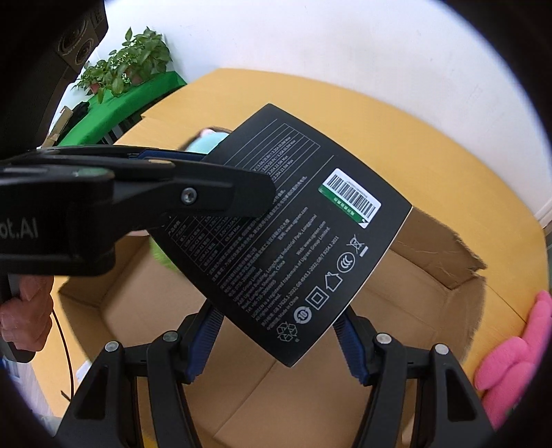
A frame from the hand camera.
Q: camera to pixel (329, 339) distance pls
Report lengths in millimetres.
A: 226mm
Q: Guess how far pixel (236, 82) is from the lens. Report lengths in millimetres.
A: 545mm
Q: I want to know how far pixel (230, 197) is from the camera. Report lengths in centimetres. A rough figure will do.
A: 8cm
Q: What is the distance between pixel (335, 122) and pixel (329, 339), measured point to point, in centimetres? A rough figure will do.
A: 43cm
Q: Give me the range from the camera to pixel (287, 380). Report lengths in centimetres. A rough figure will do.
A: 21cm
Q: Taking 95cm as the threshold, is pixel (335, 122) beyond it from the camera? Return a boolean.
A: False
